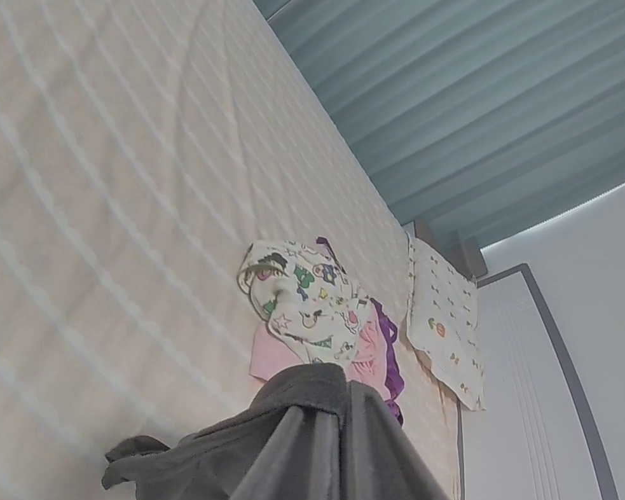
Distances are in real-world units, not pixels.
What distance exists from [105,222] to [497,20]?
1.69 metres

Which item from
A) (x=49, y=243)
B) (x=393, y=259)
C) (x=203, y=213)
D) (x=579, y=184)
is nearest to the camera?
(x=49, y=243)

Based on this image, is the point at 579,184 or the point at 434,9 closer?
the point at 434,9

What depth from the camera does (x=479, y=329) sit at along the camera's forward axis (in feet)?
4.29

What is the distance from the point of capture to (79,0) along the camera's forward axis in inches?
16.54

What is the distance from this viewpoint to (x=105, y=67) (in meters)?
0.45

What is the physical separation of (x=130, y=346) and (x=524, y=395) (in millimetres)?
1160

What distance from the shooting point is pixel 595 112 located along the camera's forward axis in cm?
122.5

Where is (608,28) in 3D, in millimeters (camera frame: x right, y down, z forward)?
(1401, -1026, 985)

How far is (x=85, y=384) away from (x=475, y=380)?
3.807 feet

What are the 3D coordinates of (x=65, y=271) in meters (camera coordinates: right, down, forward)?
(-0.275, 0.029, 0.322)

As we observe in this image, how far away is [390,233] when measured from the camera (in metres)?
1.31

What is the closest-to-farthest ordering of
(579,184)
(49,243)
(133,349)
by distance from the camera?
(49,243), (133,349), (579,184)

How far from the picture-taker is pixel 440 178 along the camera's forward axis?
1.67 meters

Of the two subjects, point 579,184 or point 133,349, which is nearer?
point 133,349

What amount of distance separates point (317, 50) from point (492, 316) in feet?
4.97

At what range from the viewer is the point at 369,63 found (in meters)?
1.44

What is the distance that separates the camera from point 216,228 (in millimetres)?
544

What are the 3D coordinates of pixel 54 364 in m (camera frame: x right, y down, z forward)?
(-0.259, 0.119, 0.279)

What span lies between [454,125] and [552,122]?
52.1 centimetres

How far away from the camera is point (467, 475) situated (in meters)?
0.86

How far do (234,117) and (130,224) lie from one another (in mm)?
408

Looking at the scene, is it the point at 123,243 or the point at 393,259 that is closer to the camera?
the point at 123,243
